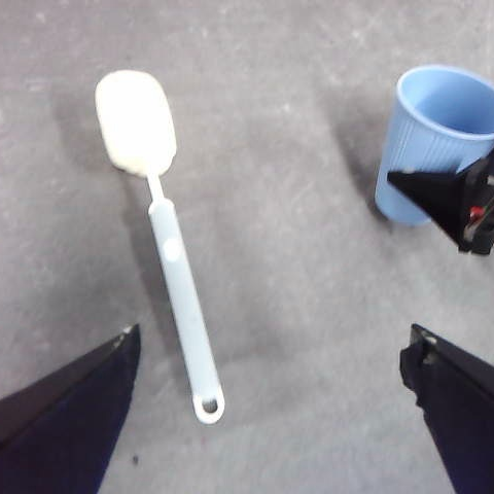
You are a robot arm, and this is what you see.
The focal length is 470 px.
Prompt: Which edge of the photo, left or right, is the cup farther from?
Response: left

Prompt: If I flick the cup sideways toward whichever left-or-right border of the image is farthest, does it go right or left?
Response: left

